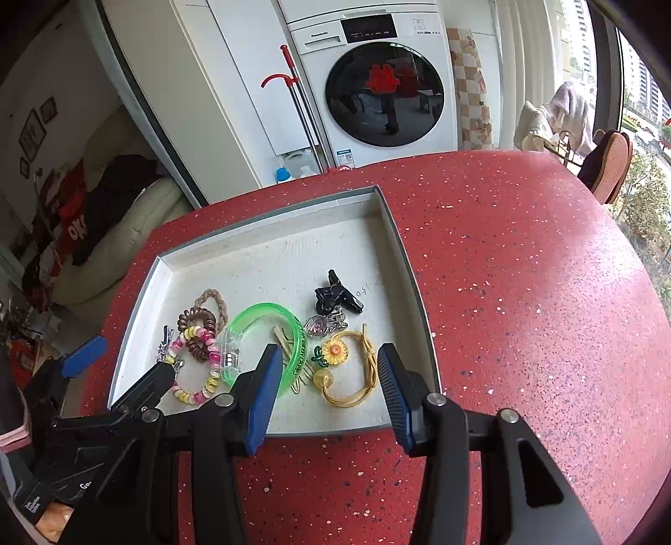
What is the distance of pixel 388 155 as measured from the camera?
1.05m

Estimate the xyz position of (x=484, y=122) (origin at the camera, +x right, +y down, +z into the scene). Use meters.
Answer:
(0.725, -0.764, 0.852)

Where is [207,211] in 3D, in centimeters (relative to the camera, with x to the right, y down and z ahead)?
(-20.7, -12.8, 39.5)

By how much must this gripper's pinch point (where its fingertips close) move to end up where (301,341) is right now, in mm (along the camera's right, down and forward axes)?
(-20, 1, 45)

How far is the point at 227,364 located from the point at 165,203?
3.114ft

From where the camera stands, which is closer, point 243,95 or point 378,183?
point 378,183

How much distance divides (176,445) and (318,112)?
1.14 meters

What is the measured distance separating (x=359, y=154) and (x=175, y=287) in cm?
103.5

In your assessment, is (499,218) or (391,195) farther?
(391,195)

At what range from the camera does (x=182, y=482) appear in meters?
0.14

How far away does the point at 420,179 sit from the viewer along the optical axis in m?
0.28

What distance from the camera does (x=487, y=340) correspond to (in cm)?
15.7

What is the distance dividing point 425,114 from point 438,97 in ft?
0.33

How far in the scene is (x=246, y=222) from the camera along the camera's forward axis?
26.6 cm

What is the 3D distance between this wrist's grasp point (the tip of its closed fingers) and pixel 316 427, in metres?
0.06

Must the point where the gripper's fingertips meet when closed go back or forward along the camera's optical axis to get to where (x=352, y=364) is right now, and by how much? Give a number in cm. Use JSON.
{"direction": "forward", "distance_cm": 4.5}

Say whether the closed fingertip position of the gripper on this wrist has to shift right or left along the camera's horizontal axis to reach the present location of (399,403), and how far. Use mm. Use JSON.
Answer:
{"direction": "right", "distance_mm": 23}

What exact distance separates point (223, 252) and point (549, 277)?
34.6cm

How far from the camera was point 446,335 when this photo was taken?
170mm

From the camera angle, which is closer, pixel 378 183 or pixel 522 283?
pixel 522 283

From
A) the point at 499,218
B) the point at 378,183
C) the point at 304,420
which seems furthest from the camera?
the point at 378,183

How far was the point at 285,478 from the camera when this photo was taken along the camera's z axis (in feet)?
0.45

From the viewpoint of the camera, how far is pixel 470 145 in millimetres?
979

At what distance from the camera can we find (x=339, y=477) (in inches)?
5.19

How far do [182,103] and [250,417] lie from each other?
98.1 cm

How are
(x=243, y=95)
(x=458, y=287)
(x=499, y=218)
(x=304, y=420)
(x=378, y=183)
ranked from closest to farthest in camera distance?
(x=304, y=420) < (x=458, y=287) < (x=499, y=218) < (x=378, y=183) < (x=243, y=95)

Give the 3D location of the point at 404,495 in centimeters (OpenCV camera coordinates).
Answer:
(4.6, 12.7, 11.4)
